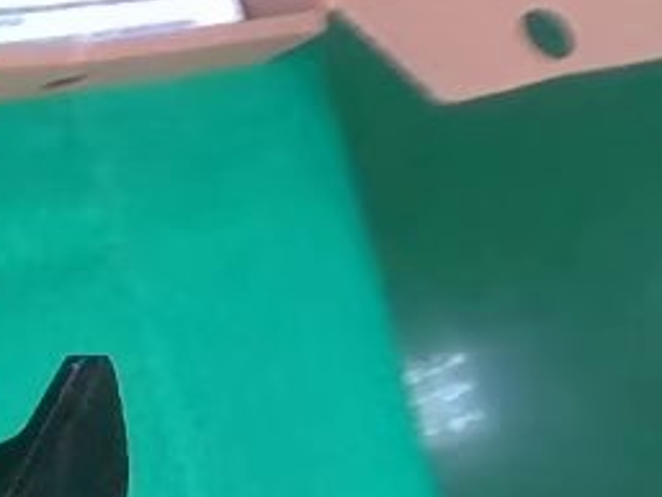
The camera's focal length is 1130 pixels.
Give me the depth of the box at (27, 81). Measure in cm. 36.3
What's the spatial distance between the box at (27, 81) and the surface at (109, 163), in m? 0.050
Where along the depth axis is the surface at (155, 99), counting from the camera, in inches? 16.5
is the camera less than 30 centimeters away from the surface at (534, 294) no
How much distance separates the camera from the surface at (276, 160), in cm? 44.2
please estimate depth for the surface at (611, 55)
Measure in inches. 18.1
